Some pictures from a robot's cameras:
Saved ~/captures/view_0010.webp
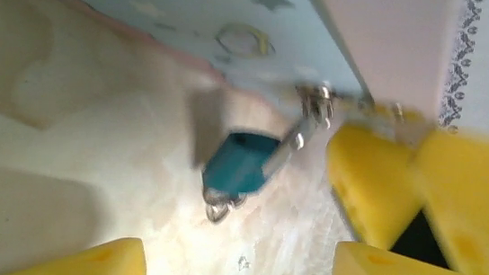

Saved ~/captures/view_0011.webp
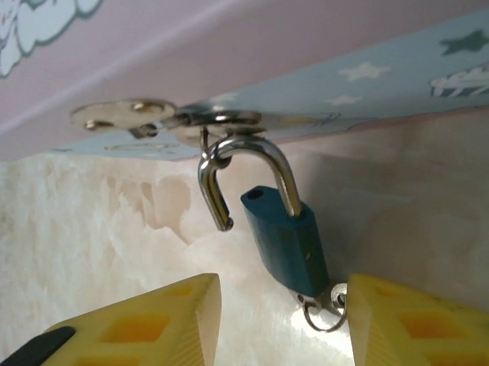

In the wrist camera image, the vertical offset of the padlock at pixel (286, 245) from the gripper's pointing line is 1.4 centimetres up.
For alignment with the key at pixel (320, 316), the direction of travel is right.
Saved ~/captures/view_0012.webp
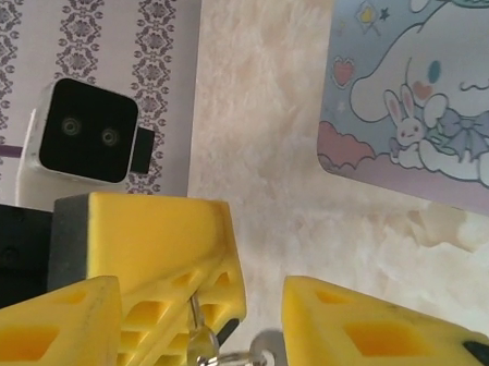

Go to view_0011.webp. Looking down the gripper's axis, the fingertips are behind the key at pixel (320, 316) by 0.6 centimetres.
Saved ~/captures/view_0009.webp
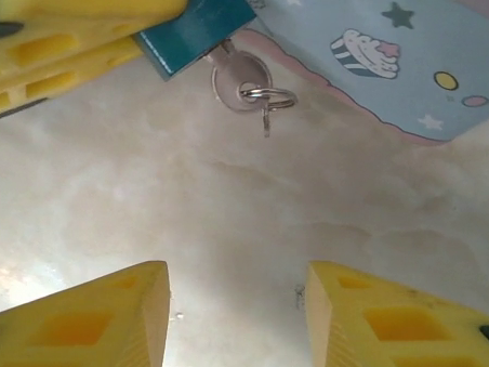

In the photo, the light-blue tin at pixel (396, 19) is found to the right of the gripper.
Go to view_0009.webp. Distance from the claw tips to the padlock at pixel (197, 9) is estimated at 5.9 centimetres.
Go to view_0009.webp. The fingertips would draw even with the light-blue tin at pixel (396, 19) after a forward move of 1.7 centimetres.
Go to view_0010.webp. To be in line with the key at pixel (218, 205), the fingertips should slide 0.9 centimetres left.
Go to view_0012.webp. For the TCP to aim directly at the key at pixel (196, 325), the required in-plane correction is 0.1 centimetres left and 2.3 centimetres down.
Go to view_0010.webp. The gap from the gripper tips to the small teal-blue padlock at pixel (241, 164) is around 3.4 centimetres.
